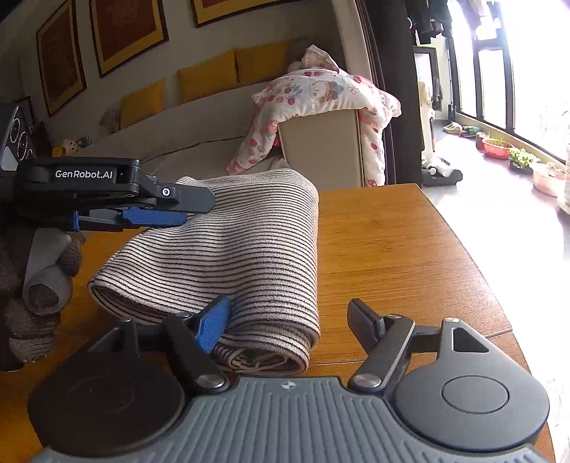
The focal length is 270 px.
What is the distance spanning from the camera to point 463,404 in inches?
1.67

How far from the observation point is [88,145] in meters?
1.687

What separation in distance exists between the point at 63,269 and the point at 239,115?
4.597ft

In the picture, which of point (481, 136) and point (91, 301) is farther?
point (481, 136)

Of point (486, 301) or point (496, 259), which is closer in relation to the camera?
point (486, 301)

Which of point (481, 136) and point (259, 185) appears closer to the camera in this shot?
point (259, 185)

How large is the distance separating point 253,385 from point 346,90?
29.53 inches

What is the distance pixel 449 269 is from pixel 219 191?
21.5 cm

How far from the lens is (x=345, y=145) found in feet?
2.442

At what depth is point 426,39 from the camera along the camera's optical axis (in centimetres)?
202.6

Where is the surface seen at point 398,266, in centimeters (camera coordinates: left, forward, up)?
(-9.5, 21.7, -2.2)

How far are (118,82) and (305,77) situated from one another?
1689 mm

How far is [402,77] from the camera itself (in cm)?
97.3

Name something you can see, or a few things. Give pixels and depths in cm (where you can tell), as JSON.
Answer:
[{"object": "knit sleeve", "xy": [39, 295]}, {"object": "wooden table", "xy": [409, 249], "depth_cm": 23.5}]

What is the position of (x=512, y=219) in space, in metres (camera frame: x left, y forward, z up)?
(-1.228, 1.075, 0.116)

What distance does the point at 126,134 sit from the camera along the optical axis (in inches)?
58.40

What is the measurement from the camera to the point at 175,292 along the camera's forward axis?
0.156 meters

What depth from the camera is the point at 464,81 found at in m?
2.460
